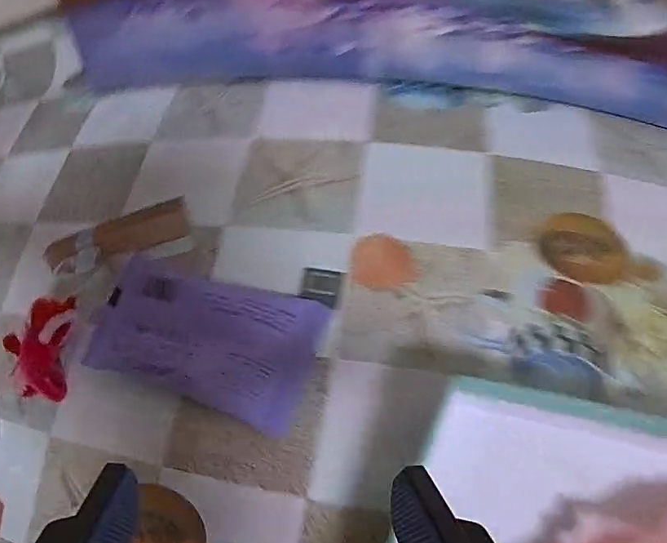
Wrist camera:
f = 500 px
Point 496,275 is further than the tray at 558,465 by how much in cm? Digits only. 4.6
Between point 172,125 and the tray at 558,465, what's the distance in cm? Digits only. 28.7
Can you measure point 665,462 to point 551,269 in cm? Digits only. 10.6
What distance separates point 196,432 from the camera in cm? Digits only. 20.8
